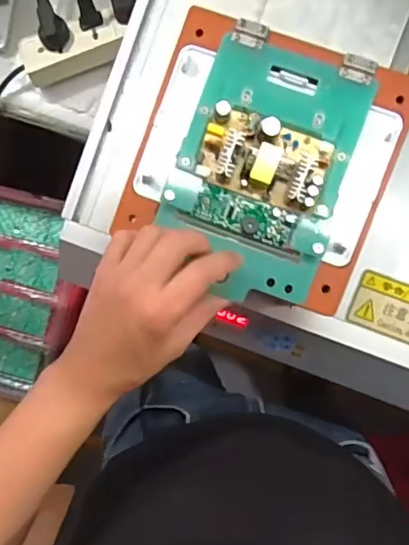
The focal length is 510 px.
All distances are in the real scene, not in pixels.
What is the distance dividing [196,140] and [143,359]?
184 mm

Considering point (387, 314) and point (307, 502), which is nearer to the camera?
point (307, 502)

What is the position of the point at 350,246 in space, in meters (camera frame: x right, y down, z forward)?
(0.116, -0.020, 0.426)

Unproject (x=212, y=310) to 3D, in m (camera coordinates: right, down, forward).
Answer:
(0.006, 0.031, 0.408)

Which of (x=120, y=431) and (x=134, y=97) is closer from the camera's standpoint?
(x=134, y=97)

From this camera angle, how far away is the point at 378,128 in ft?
1.42

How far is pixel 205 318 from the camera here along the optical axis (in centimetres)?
40.5

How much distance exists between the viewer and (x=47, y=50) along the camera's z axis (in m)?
0.62

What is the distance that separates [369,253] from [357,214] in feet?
0.25

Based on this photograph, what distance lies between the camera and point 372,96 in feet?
1.40

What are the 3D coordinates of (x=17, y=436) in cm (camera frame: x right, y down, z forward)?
(-13.3, 11.7, 34.6)

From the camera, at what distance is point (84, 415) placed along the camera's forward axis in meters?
0.37

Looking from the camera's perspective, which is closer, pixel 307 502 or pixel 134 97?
pixel 307 502

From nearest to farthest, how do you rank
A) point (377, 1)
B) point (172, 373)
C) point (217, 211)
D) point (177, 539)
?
1. point (177, 539)
2. point (217, 211)
3. point (377, 1)
4. point (172, 373)

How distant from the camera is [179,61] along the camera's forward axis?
434 millimetres

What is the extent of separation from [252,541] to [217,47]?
0.38 metres

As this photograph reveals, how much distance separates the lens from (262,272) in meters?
0.41

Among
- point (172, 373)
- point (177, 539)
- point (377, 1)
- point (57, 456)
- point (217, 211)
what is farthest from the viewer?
point (172, 373)

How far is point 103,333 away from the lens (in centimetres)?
35.8

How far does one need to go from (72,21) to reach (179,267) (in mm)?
448

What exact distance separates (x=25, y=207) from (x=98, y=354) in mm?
643

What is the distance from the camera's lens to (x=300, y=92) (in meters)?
0.43

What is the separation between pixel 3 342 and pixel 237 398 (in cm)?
52.1
